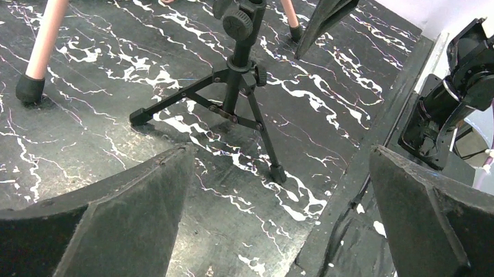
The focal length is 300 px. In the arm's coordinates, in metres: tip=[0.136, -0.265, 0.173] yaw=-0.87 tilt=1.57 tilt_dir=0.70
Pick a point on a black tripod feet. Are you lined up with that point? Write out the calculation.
Black tripod feet: at (31, 85)
Going straight down, the gripper lands at: (228, 242)
Error right in the picture ≈ -0.206 m
Error up in the picture ≈ 0.116 m
Picture right, in the arm's axes = (cos(yaw), sin(yaw)) = (cos(-0.87), sin(-0.87)) = (0.645, -0.764)
Picture up, in the arm's axes = (-sin(yaw), cos(yaw)) = (0.764, 0.645)
Move = error right × picture right + error up × picture up = -0.206 × (0.645, -0.764) + 0.116 × (0.764, 0.645) = (-0.044, 0.232) m
Goal = tip + move = (0.136, -0.265) + (-0.044, 0.232) = (0.092, -0.033) m
Distance to move = √((-0.044)² + 0.232²) = 0.236 m
Lined up (within 0.02 m)? 0.236 ≥ 0.02, so no
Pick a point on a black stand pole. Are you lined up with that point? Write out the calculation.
Black stand pole: at (238, 72)
Going straight down, the gripper lands at: (228, 242)
Error right in the picture ≈ -0.020 m, after correcting for the viewing angle (in raw pixels, the point is right of the landing spot)
Error up in the picture ≈ 0.125 m
Picture right, in the arm's axes = (cos(yaw), sin(yaw)) = (cos(-0.87), sin(-0.87)) = (0.645, -0.764)
Picture up, in the arm's axes = (-sin(yaw), cos(yaw)) = (0.764, 0.645)
Move = error right × picture right + error up × picture up = -0.020 × (0.645, -0.764) + 0.125 × (0.764, 0.645) = (0.083, 0.096) m
Goal = tip + move = (0.136, -0.265) + (0.083, 0.096) = (0.219, -0.169) m
Distance to move = √(0.083² + 0.096²) = 0.127 m
Lined up (within 0.02 m)? 0.127 ≥ 0.02, so no
